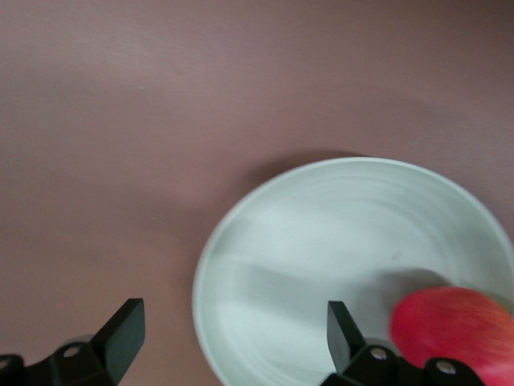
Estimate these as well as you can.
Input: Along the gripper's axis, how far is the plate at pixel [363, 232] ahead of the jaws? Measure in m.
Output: roughly 0.067 m
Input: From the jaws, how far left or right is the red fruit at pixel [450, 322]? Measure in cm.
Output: 12.5 cm right
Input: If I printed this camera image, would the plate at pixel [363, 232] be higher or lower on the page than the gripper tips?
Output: higher
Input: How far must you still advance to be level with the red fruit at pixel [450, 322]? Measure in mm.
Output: roughly 17 mm
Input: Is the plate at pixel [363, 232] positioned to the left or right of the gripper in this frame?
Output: right
